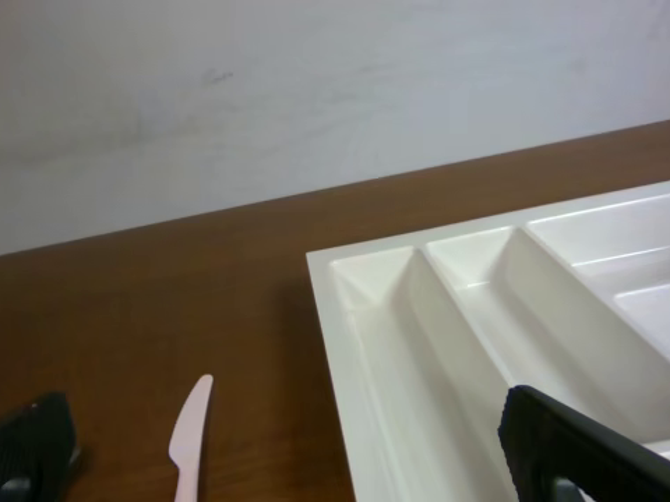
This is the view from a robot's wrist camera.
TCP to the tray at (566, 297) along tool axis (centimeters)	20
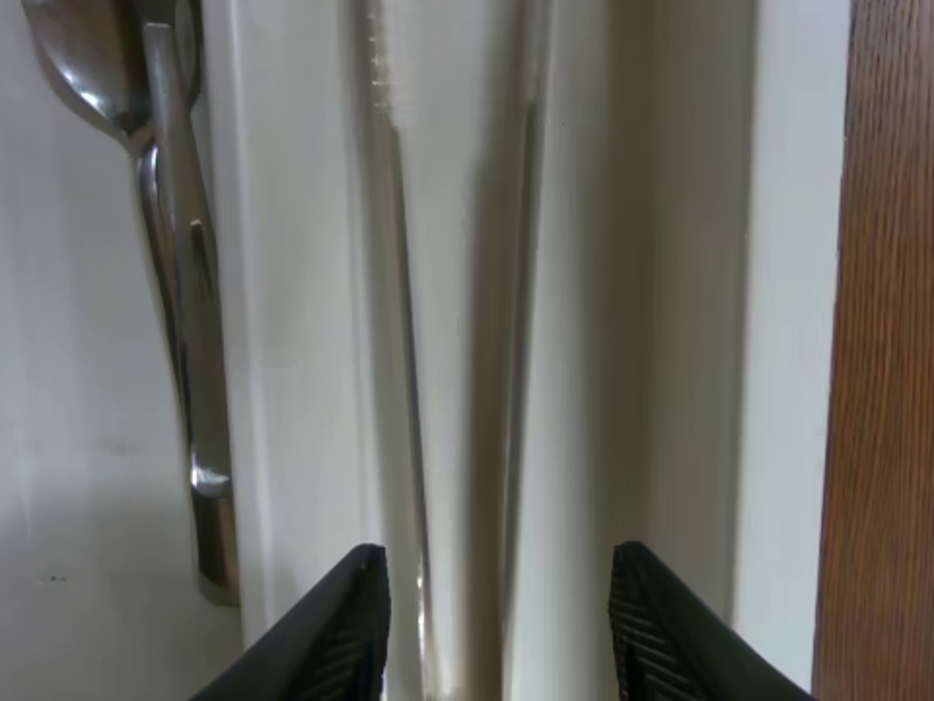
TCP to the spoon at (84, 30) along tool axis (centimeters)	10
